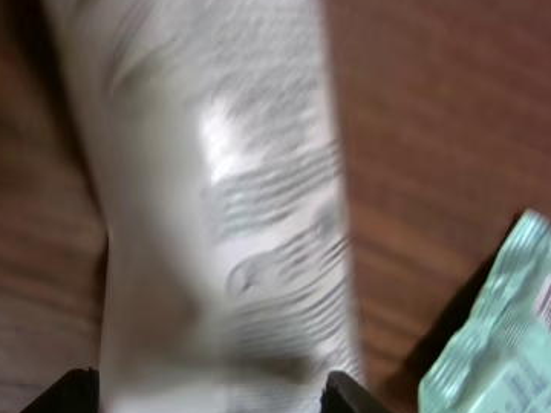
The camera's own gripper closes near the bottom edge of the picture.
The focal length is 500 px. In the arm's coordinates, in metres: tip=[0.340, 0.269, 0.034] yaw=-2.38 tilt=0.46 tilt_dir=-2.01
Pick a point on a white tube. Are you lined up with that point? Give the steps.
White tube: at (230, 341)
Where the gripper would land: (160, 337)
Error right in the image ≈ 0.015 m
Error up in the image ≈ -0.002 m
Image right, in the arm's axes = (cos(yaw), sin(yaw)) = (cos(-2.38), sin(-2.38)) = (-0.724, -0.690)
Image up, in the arm's axes = (-sin(yaw), cos(yaw)) = (0.690, -0.724)
Move = error right × image right + error up × image up = 0.015 × (-0.724, -0.690) + (-0.002) × (0.690, -0.724) = (-0.012, -0.009) m
Target = tip + move = (0.340, 0.269) + (-0.012, -0.009) = (0.328, 0.260) m
Length of the move = √((-0.012)² + (-0.009)²) = 0.015 m
Lined up (within 0.02 m)? 0.015 < 0.02, so yes
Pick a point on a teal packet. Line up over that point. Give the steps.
Teal packet: at (533, 395)
Where the gripper would land: (160, 337)
Error right in the image ≈ 0.131 m
Error up in the image ≈ -0.046 m
Image right, in the arm's axes = (cos(yaw), sin(yaw)) = (cos(-2.38), sin(-2.38)) = (-0.724, -0.690)
Image up, in the arm's axes = (-sin(yaw), cos(yaw)) = (0.690, -0.724)
Move = error right × image right + error up × image up = 0.131 × (-0.724, -0.690) + (-0.046) × (0.690, -0.724) = (-0.127, -0.057) m
Target = tip + move = (0.340, 0.269) + (-0.127, -0.057) = (0.213, 0.212) m
Length of the move = √((-0.127)² + (-0.057)²) = 0.139 m
Lined up already (within 0.02 m)? 0.139 ≥ 0.02, so no
